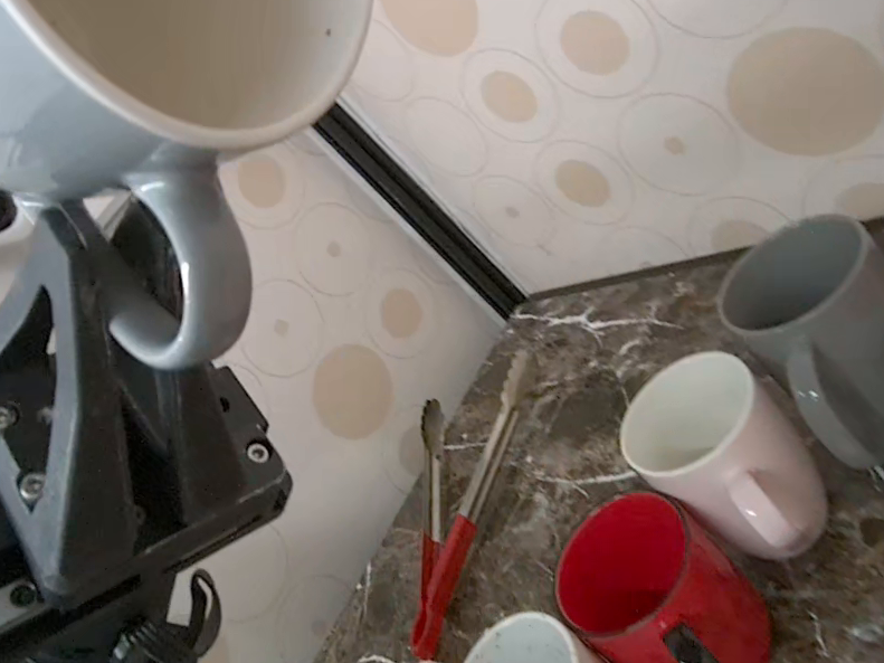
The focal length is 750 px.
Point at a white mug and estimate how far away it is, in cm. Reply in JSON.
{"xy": [676, 436], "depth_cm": 45.9}
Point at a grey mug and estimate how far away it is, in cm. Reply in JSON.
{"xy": [804, 273], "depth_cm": 43.7}
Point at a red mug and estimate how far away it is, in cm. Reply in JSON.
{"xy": [669, 617], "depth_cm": 37.7}
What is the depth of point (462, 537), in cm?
67.1
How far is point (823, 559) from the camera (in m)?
0.421
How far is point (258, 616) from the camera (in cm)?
81.3
